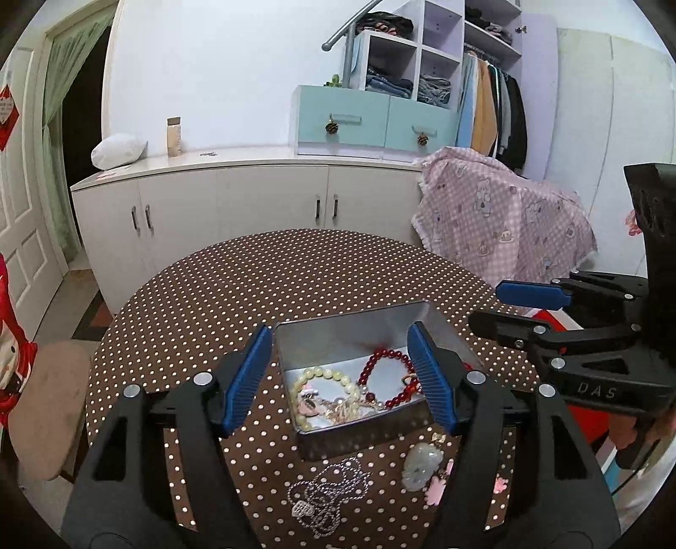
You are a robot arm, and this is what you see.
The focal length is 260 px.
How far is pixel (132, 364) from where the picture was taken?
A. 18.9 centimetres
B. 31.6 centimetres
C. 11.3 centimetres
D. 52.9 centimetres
A. 18.9 centimetres
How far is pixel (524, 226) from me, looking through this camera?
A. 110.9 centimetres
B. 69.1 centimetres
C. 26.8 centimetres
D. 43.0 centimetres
B. 69.1 centimetres
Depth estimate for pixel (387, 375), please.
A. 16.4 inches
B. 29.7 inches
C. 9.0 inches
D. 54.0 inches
C. 9.0 inches
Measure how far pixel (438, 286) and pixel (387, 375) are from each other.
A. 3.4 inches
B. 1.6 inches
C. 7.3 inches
C. 7.3 inches
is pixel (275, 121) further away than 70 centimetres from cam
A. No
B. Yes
B. Yes
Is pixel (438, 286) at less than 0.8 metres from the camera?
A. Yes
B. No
A. Yes
